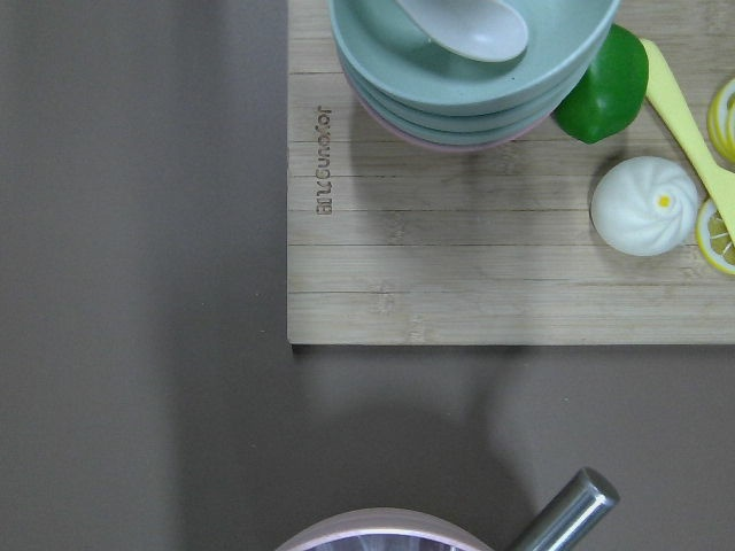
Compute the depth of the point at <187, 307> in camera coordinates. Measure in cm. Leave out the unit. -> 35.8
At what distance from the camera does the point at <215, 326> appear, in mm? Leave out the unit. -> 357
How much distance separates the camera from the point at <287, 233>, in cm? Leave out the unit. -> 34.8
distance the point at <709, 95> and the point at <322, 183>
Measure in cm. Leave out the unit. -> 25.7
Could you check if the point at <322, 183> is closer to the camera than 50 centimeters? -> Yes.
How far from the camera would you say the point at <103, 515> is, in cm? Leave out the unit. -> 35.7
